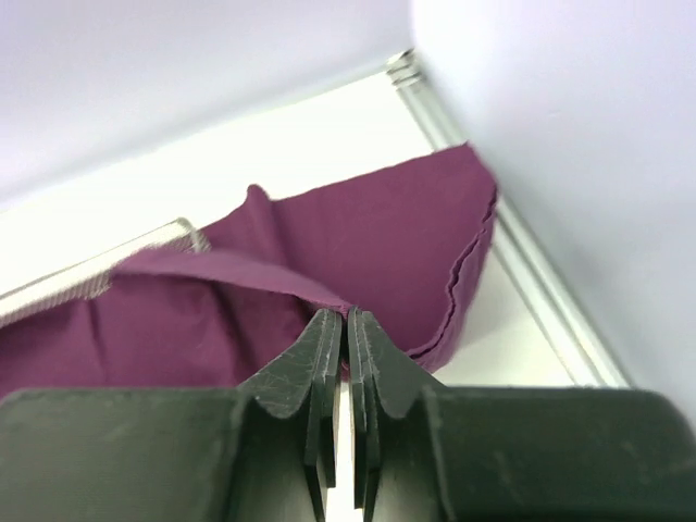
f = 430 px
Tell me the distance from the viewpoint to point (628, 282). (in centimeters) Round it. 41cm
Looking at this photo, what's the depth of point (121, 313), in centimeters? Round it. 56cm
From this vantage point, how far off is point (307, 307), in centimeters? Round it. 53cm
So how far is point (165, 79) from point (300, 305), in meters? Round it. 0.41m
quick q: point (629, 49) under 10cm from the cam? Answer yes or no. No
